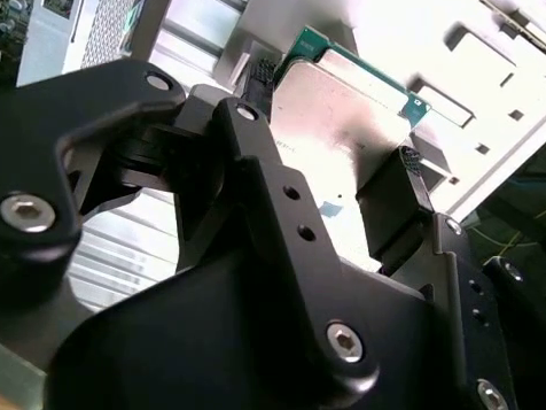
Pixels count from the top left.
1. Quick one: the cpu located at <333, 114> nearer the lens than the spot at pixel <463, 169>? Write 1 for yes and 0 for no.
1
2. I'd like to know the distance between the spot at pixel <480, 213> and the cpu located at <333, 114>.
145.5 cm
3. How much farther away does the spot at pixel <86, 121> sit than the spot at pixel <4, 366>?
2.5 cm
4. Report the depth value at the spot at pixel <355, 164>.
16.0 cm
